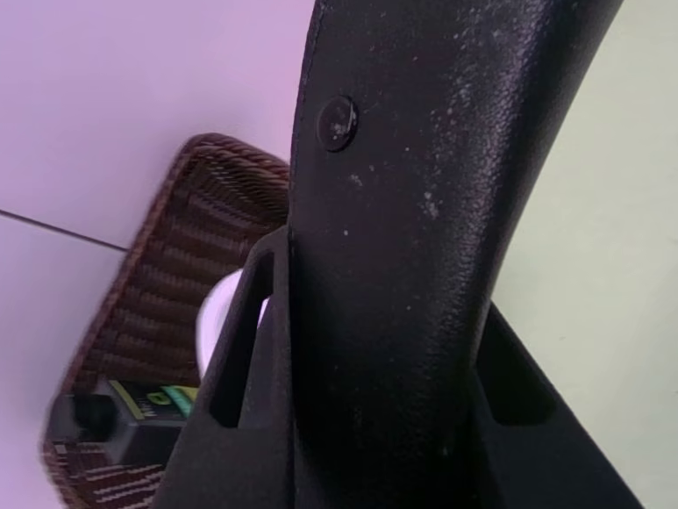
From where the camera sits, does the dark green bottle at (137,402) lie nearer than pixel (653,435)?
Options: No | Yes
No
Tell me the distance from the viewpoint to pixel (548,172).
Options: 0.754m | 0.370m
0.370m
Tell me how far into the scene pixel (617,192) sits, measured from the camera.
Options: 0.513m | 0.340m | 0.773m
0.340m
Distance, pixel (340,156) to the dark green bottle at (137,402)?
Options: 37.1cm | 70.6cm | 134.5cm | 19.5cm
37.1cm
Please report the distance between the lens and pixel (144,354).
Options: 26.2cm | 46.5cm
46.5cm
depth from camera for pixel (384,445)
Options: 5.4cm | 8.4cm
8.4cm
